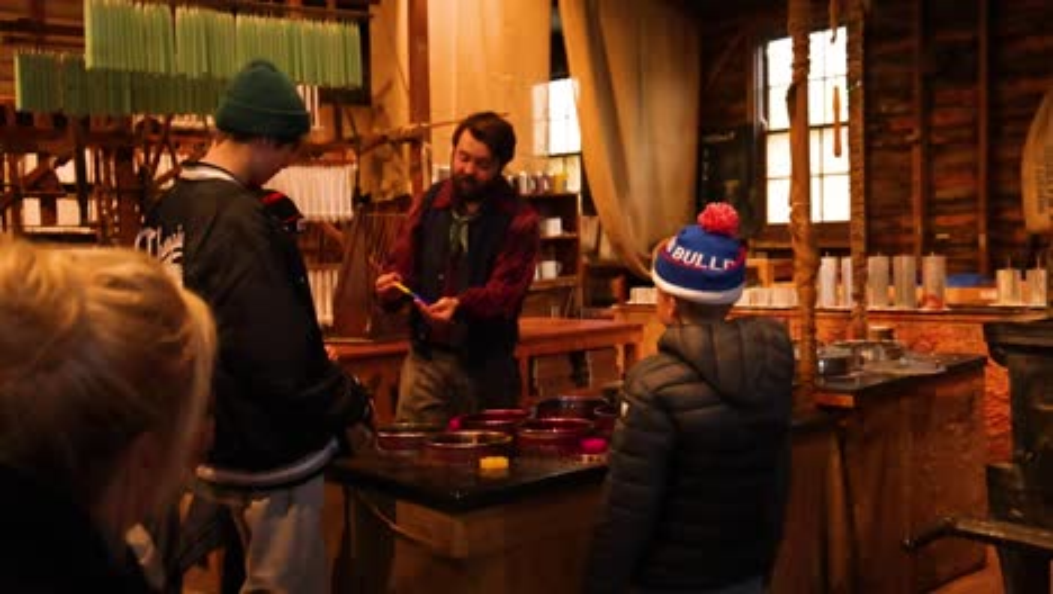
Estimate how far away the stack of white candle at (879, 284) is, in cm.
591.8
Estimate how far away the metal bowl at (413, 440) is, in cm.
265.6
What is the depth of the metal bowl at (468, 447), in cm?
256.2
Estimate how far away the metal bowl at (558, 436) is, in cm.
261.7
